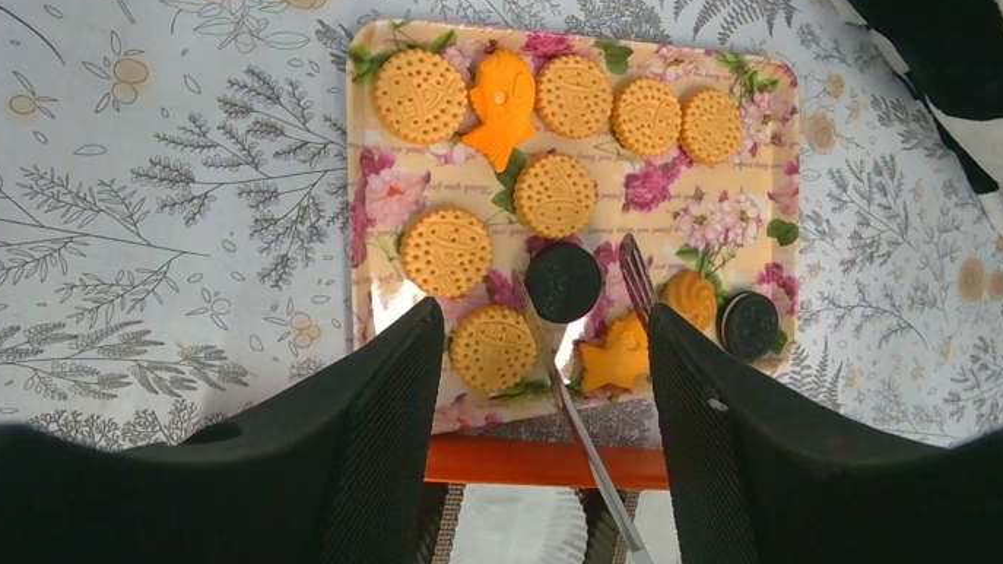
Tell me if the dark cookie located at (x=564, y=272) is wider than 80 millimeters.
no

Need the closer of the dark cookie located at (x=564, y=272) and the flowered rectangular tray located at (x=710, y=216) to the camera. Reply in plain English.
Depth-wise, of the dark cookie located at (x=564, y=272) and the flowered rectangular tray located at (x=710, y=216), the nearer is the dark cookie.

